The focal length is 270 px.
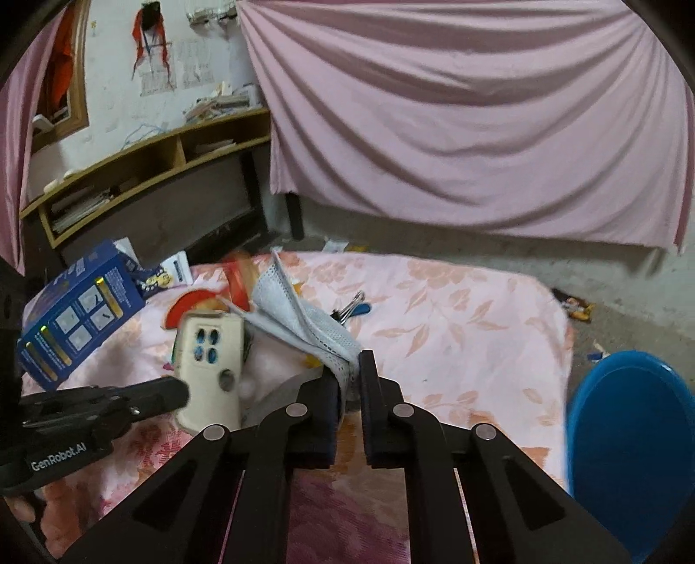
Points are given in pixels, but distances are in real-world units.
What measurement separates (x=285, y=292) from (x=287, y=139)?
3.481ft

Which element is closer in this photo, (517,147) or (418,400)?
(418,400)

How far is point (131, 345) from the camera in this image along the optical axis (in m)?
0.191

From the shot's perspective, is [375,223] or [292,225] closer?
[375,223]

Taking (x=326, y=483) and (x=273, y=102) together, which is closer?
(x=326, y=483)

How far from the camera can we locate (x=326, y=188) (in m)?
1.027

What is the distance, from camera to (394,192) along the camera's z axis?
36.14 inches

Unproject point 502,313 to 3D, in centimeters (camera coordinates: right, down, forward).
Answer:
(13.0, 2.0, 19.2)

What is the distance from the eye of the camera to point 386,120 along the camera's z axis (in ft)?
2.604

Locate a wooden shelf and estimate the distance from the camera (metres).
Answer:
(151, 160), 0.739 metres

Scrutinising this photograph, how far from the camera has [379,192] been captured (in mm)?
939

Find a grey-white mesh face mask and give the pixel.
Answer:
(300, 320)

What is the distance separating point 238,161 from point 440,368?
1458 mm

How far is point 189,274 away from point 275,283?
0.810 ft

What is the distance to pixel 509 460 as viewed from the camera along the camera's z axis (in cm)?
5.2

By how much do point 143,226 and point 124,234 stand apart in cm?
10.0

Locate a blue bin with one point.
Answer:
[630,452]

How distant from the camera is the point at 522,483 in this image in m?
0.044

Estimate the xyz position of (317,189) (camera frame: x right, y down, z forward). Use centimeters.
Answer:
(-11.3, -41.4, 105.5)

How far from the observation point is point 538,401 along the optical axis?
0.126m

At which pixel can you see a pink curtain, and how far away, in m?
(456, 108), 0.671 m
